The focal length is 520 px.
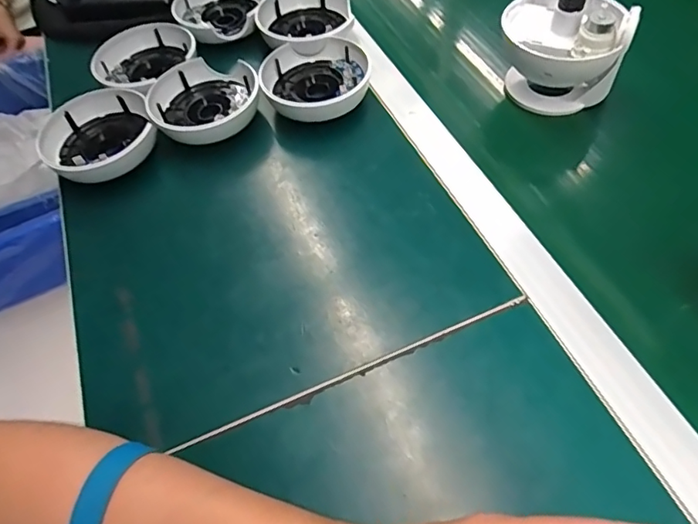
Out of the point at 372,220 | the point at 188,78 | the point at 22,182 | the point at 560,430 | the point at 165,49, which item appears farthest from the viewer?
the point at 22,182

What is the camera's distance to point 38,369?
33.92 inches

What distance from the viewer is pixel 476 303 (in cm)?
41.7

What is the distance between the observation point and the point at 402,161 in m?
0.50

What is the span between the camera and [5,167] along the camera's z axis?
0.92 meters

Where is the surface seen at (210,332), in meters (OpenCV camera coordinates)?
(-0.113, 0.057, 0.424)

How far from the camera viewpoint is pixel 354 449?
366 mm

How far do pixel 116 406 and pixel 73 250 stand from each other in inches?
6.95

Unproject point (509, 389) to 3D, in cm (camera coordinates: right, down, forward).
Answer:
(11.6, 9.1, 38.2)

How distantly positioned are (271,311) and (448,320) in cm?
14.3

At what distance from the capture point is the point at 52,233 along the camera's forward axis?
2.368 feet

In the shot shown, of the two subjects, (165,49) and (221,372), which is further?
(165,49)

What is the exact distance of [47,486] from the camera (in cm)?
31.1

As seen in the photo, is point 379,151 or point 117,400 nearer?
point 117,400

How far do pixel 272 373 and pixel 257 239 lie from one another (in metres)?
0.13

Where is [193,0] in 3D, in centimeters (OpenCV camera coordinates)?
(-20.2, -33.9, 65.8)

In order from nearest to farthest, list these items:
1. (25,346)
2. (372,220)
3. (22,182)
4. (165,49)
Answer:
(372,220) → (165,49) → (22,182) → (25,346)

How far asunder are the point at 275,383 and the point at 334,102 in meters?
0.28

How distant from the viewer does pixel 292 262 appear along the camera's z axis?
452 mm

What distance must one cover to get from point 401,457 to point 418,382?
0.176ft

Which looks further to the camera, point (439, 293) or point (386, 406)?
point (439, 293)

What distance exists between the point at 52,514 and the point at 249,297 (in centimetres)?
19.8

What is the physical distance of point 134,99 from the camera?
550 millimetres
